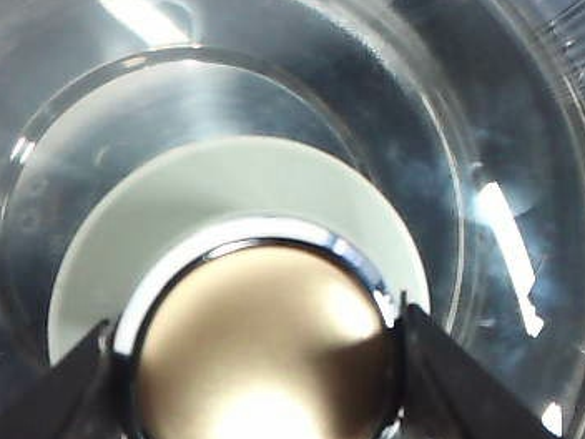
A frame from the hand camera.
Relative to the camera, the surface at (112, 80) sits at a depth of 268 mm.
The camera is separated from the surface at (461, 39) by 231 mm.
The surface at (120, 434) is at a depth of 117 mm.
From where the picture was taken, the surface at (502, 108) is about 236 mm away.
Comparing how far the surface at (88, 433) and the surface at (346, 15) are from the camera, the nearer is the surface at (88, 433).
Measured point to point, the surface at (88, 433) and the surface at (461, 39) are 173 mm apart.
